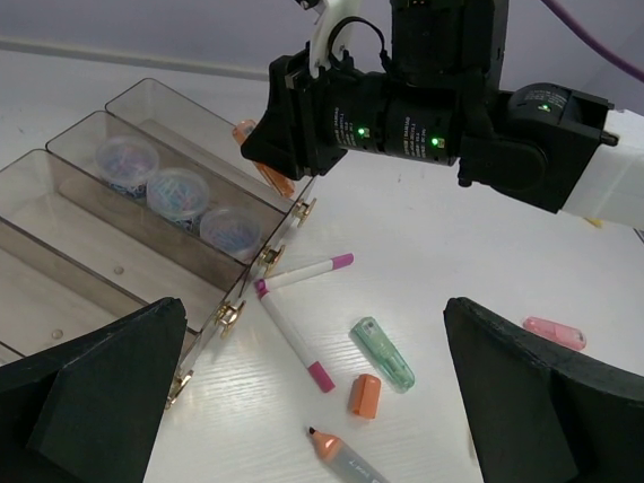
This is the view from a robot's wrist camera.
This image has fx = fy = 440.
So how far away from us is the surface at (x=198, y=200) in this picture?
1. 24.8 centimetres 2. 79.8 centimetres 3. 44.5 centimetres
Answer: 3
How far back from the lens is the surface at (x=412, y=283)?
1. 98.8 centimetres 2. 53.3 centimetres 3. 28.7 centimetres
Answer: 2
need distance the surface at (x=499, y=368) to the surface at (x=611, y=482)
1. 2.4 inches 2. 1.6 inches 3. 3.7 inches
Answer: 2
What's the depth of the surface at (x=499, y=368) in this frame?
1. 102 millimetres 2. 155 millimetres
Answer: 1
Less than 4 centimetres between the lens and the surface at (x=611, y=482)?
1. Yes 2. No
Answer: 2
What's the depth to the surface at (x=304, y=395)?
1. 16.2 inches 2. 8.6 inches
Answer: 1
